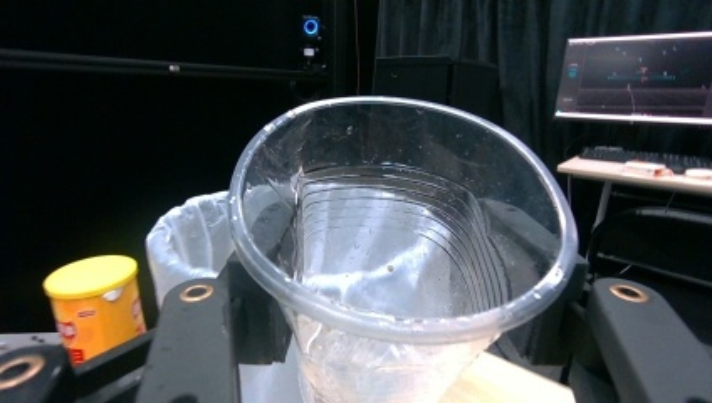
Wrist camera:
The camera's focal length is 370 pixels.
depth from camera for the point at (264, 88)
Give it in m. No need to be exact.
1.4
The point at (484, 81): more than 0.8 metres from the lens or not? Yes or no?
Yes
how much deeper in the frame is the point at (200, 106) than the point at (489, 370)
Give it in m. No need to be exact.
0.7
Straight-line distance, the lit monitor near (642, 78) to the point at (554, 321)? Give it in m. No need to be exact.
1.9
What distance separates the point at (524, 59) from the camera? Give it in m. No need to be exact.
2.0
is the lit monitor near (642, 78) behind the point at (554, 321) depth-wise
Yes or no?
Yes
